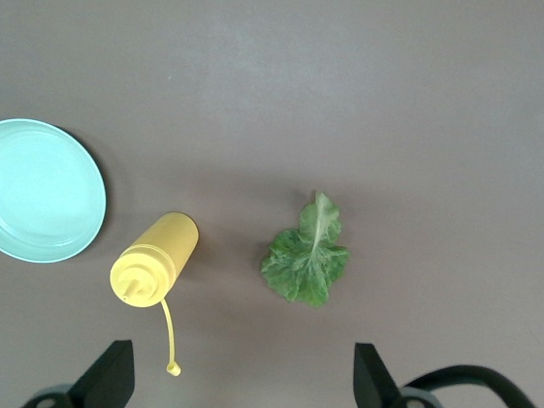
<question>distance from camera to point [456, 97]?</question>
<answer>498 mm.</answer>
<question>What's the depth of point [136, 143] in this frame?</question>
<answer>514 mm.</answer>
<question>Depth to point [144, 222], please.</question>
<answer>539 mm.</answer>
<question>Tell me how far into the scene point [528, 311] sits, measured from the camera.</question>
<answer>570 mm.</answer>
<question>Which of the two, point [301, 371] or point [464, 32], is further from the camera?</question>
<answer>Point [301, 371].</answer>
